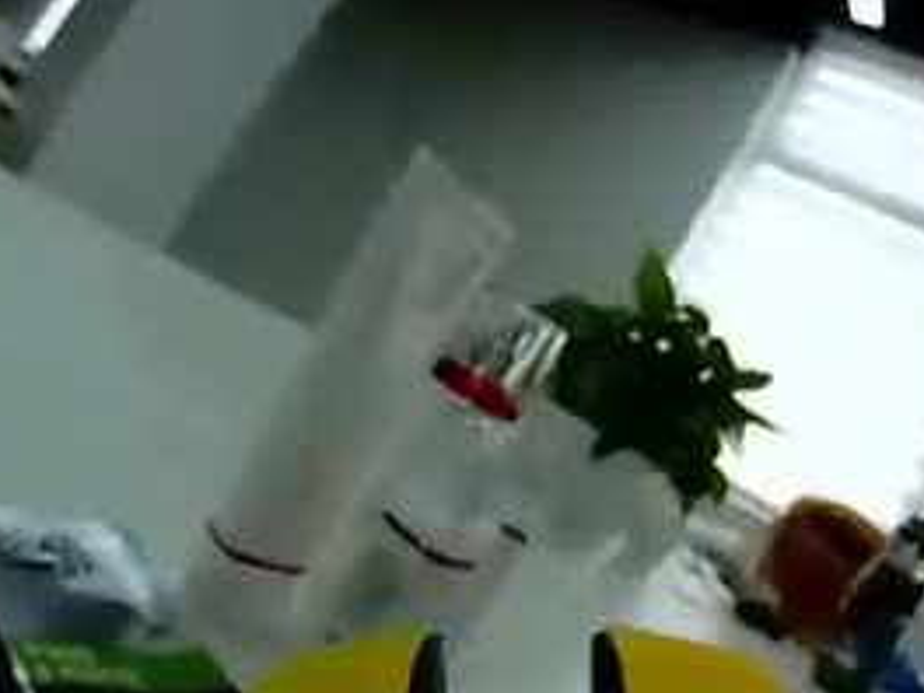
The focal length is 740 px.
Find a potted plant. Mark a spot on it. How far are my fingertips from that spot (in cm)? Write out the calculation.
Where the fingertips would meet: at (487, 577), depth: about 12.4 cm
Potted plant: at (649, 372), depth: about 96.5 cm
Forward = object depth - fingertip depth = 96.5 - 12.4 = 84.1 cm
Right of the fingertips: about 19.7 cm
Down from the fingertips: about 5.7 cm
Total distance = sqrt(forward^2 + right^2 + down^2) = sqrt(84.1^2 + 19.7^2 + 5.7^2) = 86.6 cm
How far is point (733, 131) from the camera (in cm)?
261.8
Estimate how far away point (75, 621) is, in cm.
17.8
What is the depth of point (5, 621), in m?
0.15
